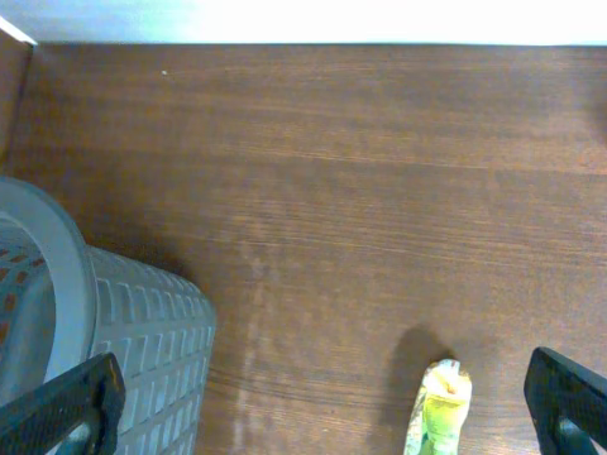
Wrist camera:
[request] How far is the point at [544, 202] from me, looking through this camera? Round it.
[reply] approximately 43 centimeters
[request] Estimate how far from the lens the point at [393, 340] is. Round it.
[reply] approximately 43 centimeters
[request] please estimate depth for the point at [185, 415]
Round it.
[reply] approximately 40 centimeters
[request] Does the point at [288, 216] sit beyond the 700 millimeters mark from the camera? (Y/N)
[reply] N
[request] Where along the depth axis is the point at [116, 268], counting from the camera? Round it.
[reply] approximately 28 centimeters
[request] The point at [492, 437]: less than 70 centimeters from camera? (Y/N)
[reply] Y
